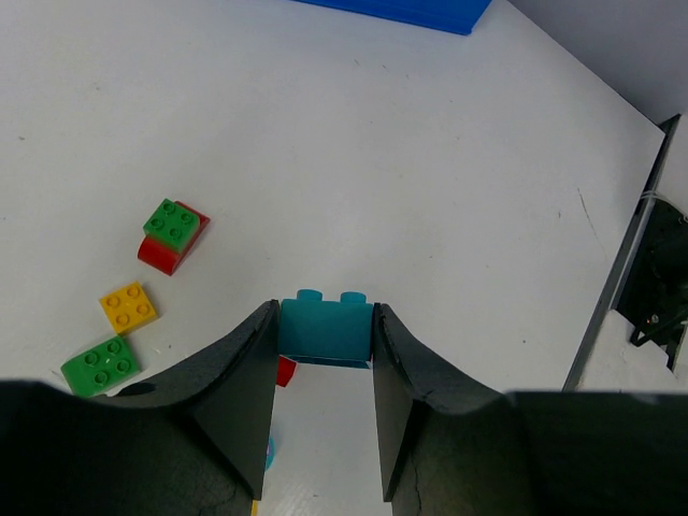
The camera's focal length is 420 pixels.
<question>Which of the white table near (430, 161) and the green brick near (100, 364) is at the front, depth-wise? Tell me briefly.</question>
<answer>It's the green brick.</answer>
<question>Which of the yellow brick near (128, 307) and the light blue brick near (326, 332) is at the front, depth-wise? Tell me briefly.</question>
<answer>It's the light blue brick.</answer>
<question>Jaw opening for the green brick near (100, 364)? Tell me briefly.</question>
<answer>Looks like 32 mm.</answer>
